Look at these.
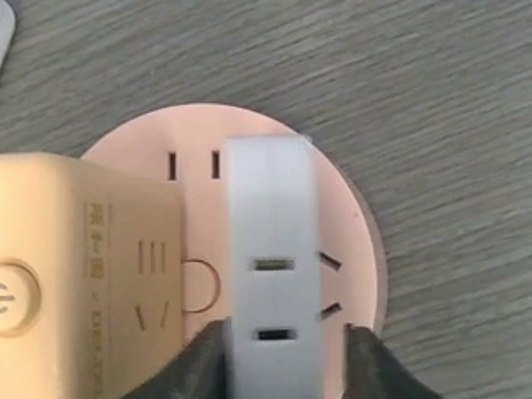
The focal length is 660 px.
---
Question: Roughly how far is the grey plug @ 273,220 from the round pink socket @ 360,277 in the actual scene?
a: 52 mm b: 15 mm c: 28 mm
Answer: a

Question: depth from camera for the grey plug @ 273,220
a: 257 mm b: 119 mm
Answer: b

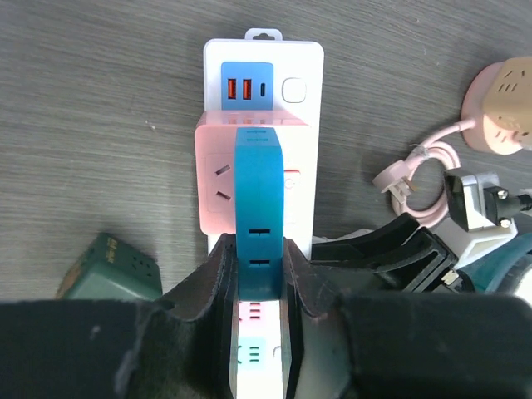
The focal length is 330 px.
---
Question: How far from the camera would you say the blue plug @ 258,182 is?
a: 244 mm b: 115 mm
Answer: b

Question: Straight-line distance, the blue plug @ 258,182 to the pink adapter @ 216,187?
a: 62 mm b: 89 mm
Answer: a

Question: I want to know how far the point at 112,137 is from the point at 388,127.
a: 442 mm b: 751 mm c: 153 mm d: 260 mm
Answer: d

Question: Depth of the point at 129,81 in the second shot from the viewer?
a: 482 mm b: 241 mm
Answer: b

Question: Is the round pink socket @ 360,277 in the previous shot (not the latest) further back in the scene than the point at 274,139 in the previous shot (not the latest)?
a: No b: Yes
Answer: b

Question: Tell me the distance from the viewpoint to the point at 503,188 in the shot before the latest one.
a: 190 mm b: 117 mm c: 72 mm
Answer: a

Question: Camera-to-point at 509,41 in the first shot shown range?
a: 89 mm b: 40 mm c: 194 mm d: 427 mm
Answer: c

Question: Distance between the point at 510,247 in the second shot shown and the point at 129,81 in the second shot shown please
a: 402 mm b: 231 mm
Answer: a

